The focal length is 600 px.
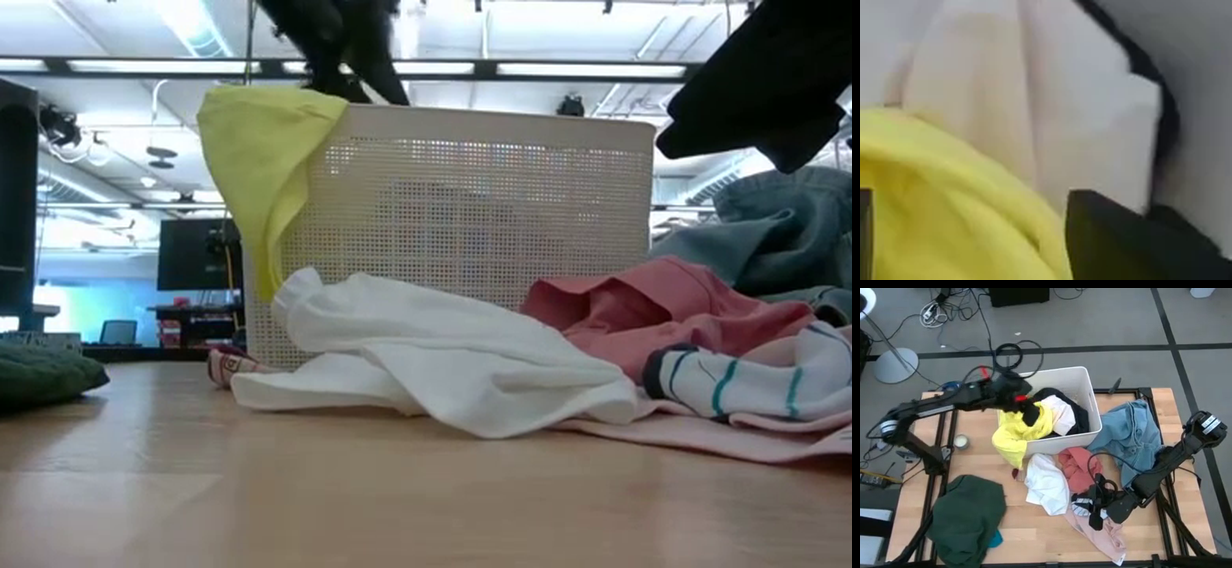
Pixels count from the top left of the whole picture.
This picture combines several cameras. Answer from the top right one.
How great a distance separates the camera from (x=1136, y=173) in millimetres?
265

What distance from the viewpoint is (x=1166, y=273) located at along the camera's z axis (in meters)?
0.079

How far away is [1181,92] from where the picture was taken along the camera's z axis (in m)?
0.366

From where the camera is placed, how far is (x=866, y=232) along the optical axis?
0.090 meters

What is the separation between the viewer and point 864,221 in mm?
89

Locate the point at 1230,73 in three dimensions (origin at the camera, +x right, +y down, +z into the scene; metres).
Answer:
(0.091, -0.035, 0.330)

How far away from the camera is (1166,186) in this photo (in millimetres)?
329

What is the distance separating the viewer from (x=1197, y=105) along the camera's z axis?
34.5 cm

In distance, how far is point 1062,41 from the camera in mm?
256

